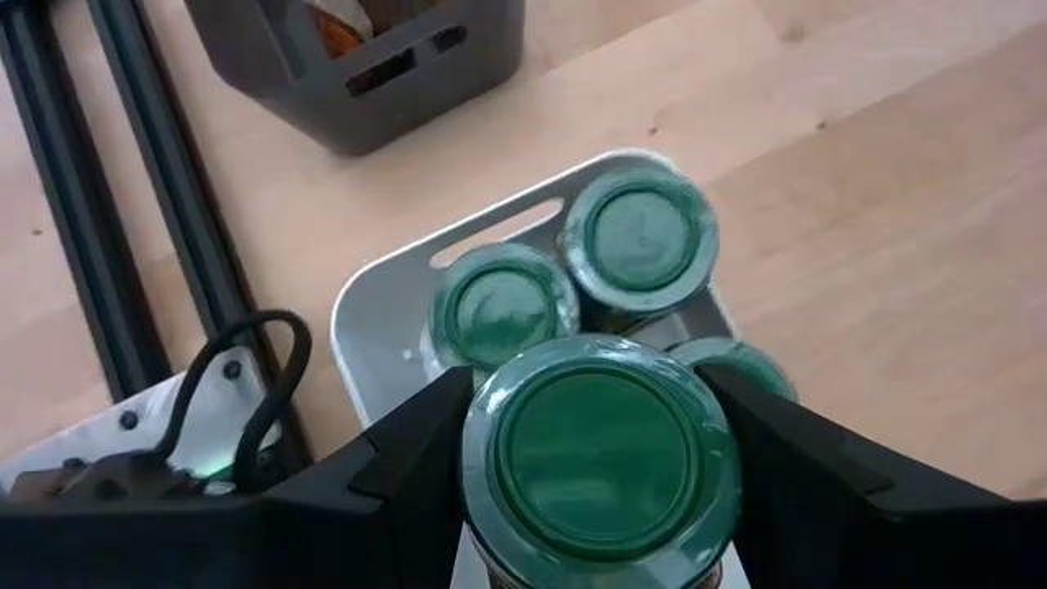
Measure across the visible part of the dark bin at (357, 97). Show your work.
Actual size ≈ 13.3 cm
Opposite edges: (223, 77), (507, 77)
Size in the image = 507 - 223 = 284 px
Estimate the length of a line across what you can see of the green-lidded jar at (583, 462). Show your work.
Actual size ≈ 4.2 cm
Opposite edges: (462, 462), (738, 462)
Size in the image = 738 - 462 = 276 px
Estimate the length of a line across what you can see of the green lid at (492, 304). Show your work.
Actual size ≈ 4.2 cm
Opposite edges: (431, 333), (563, 272)
Size in the image = √((563 - 431)² + (333 - 272)²) = 145 px
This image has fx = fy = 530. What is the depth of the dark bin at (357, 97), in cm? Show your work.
Distance = focal length × actual size / size in the image = 530 × 13.3 / 284 = 24.8 cm
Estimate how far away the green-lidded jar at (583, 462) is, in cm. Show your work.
Distance = focal length × actual size / size in the image = 530 × 4.2 / 276 = 8.1 cm
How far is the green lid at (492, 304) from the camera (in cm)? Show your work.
Distance = focal length × actual size / size in the image = 530 × 4.2 / 145 = 15.4 cm
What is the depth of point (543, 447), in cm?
8.1
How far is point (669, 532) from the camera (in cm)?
7.5
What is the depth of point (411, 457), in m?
0.066
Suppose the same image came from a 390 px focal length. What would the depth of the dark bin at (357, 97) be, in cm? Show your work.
Distance = focal length × actual size / size in the image = 390 × 13.3 / 284 = 18.3 cm
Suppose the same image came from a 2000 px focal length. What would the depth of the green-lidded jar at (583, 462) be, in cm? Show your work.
Distance = focal length × actual size / size in the image = 2000 × 4.2 / 276 = 30.4 cm
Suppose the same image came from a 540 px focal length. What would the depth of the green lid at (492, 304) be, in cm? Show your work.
Distance = focal length × actual size / size in the image = 540 × 4.2 / 145 = 15.6 cm
